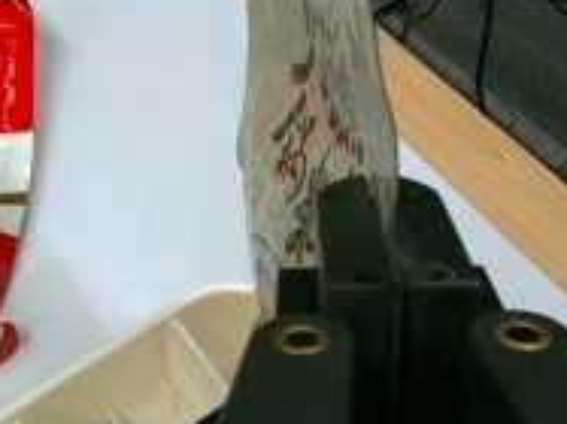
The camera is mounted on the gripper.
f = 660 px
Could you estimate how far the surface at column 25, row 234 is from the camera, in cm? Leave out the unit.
29.5
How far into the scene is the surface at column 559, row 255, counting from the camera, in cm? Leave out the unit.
33.4
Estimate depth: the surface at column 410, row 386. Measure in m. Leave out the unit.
0.080
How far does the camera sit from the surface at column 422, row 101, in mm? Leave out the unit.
398
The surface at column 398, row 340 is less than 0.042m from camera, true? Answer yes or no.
no
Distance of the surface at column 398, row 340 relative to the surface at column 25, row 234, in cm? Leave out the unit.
25.0
